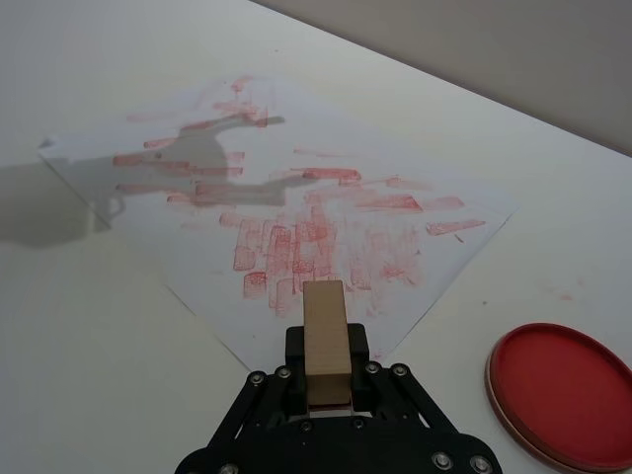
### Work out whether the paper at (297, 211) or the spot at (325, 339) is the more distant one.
The paper

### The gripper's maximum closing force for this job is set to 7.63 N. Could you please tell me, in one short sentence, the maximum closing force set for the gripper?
The maximum closing force is set to 7.63 N.

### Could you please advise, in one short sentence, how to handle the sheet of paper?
Lift it gently by a clean edge so that the marks don't smear and the sheet doesn't crease.

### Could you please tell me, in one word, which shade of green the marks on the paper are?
Red

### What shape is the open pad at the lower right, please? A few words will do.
Round and shallow

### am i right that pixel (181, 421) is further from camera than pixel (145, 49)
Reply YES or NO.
NO

